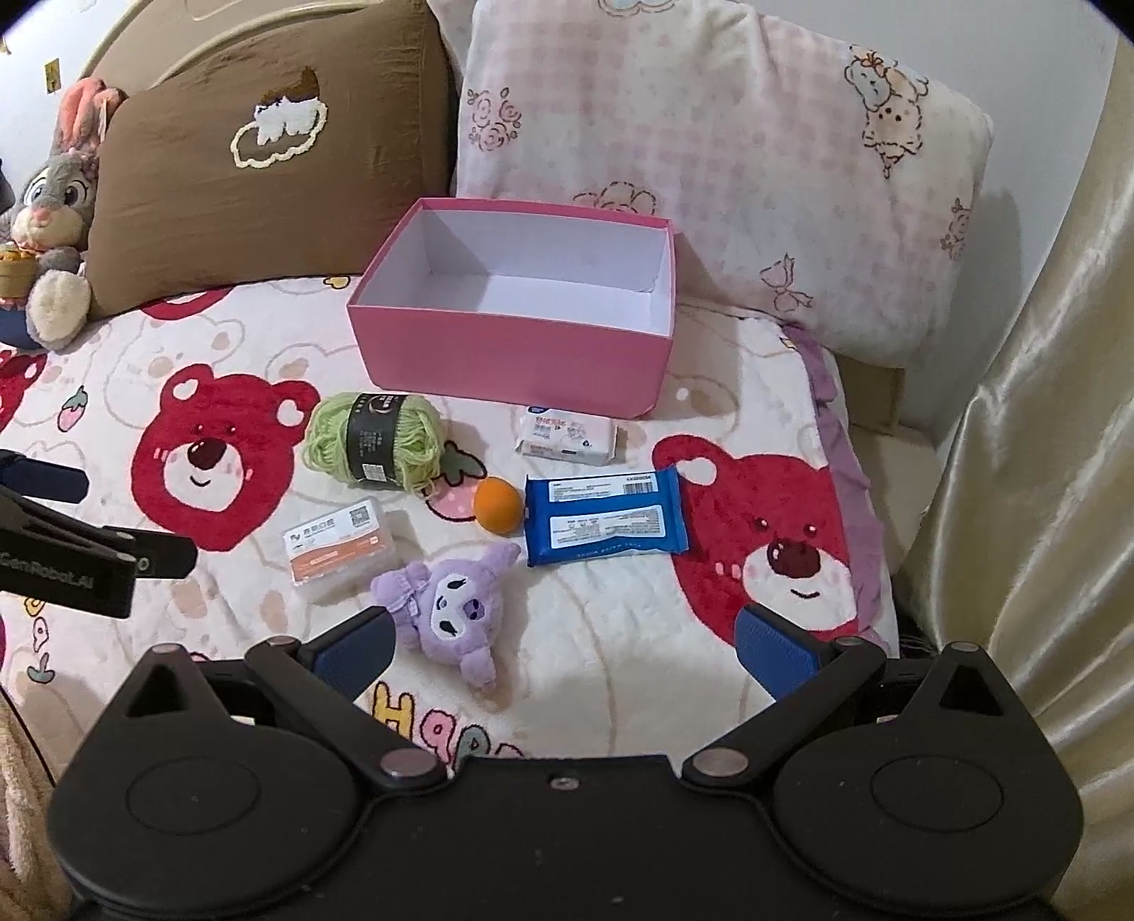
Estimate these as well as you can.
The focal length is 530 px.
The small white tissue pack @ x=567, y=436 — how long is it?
8.7 cm

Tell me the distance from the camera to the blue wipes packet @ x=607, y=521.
41.8 cm

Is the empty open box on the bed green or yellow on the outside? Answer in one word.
Pink

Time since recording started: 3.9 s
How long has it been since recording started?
It has been 3.9 seconds since recording started.

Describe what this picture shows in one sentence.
An open gripper faces a bed with a bear-patterned cover, where an empty box, a skein of yarn, a purple plush toy, an orange ball-shaped item and some small packages lie in front of pillows.

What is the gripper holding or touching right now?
The gripper isn't holding anything; its jaws are open.

